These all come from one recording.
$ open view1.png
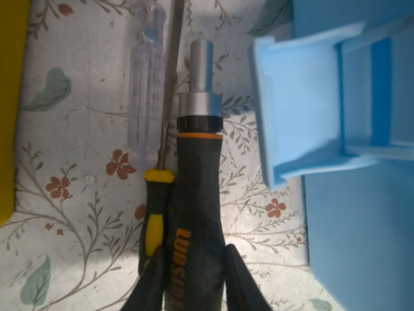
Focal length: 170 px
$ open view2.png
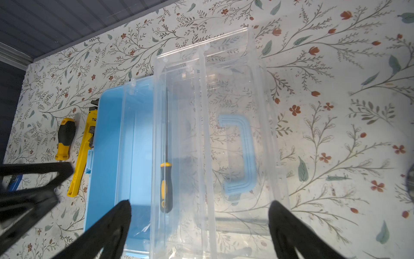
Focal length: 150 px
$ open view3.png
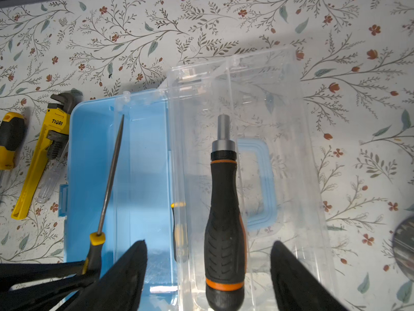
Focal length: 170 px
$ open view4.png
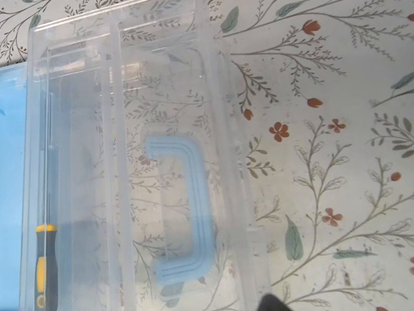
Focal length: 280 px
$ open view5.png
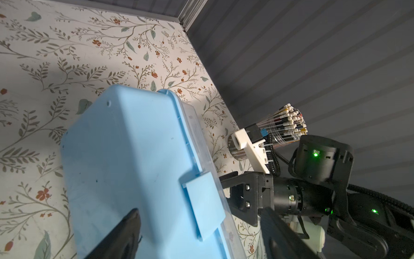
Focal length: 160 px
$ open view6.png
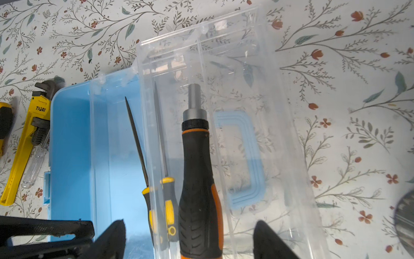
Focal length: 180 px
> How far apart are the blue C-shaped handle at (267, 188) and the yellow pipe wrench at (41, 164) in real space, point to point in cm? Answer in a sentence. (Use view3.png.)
From the blue C-shaped handle at (267, 188) to the yellow pipe wrench at (41, 164) it is 42.1 cm.
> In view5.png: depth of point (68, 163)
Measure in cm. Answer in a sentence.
From the lens, point (68, 163) is about 18.6 cm away.
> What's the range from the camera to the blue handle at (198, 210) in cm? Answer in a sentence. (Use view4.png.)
The blue handle at (198, 210) lies at roughly 27.5 cm from the camera.
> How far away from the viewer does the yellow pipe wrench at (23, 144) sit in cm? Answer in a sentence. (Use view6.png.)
From where the picture was taken, the yellow pipe wrench at (23, 144) is about 31.2 cm away.
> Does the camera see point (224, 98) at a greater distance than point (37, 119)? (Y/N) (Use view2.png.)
N
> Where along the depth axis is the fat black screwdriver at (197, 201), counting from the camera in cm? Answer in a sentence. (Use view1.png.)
The fat black screwdriver at (197, 201) sits 8.3 cm from the camera.
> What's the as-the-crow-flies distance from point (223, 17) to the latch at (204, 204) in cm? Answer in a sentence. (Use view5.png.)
As the crow flies, point (223, 17) to the latch at (204, 204) is 55.6 cm.
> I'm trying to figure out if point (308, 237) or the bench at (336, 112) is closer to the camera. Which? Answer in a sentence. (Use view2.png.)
Comparing how far point (308, 237) and the bench at (336, 112) are from the camera, the nearer is point (308, 237).
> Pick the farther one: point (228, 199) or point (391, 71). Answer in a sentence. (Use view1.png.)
Given point (228, 199) and point (391, 71), the farther one from the lens is point (228, 199).
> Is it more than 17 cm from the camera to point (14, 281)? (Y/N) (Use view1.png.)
N
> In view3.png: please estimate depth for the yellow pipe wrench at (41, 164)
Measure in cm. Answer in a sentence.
The estimated depth of the yellow pipe wrench at (41, 164) from the camera is 34.0 cm.
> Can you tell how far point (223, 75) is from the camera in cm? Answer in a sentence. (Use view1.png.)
The z-distance from the camera to point (223, 75) is 10.4 cm.
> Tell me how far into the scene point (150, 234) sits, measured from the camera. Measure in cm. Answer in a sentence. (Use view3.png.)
The depth at point (150, 234) is 28.9 cm.
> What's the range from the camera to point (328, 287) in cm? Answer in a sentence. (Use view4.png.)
From the look of it, point (328, 287) is 26.5 cm from the camera.
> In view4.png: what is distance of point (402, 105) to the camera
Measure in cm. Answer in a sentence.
Relative to the camera, point (402, 105) sits at a depth of 29.9 cm.
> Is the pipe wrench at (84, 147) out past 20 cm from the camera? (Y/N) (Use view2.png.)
Y
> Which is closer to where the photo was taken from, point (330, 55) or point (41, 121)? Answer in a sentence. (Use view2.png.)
Measured from the camera, the closer of point (330, 55) and point (41, 121) is point (330, 55).
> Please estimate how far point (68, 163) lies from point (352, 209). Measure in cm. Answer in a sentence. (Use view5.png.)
Point (68, 163) and point (352, 209) sit about 38.0 cm from each other.
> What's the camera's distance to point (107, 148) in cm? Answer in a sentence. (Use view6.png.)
From the lens, point (107, 148) is about 30.0 cm away.
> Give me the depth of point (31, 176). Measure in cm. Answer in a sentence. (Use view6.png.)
The camera's distance to point (31, 176) comes out to 31.6 cm.
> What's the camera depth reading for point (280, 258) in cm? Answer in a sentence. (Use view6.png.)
The camera's distance to point (280, 258) comes out to 7.3 cm.
